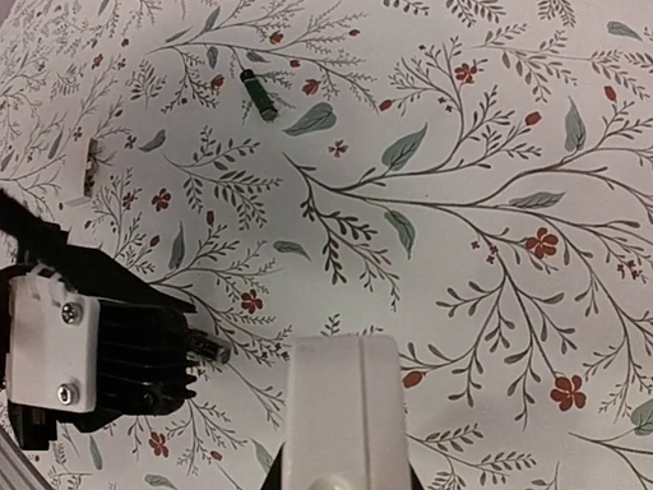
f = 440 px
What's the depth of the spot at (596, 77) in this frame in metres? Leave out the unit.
0.200

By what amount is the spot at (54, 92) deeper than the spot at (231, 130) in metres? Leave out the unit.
0.105

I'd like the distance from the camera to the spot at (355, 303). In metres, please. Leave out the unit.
0.229

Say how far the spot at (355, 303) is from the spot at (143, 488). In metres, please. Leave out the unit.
0.205

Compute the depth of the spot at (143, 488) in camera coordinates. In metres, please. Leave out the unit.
0.258

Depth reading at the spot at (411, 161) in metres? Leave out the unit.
0.231

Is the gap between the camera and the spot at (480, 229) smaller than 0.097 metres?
no

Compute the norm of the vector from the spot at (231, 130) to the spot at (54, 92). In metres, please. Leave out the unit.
0.267

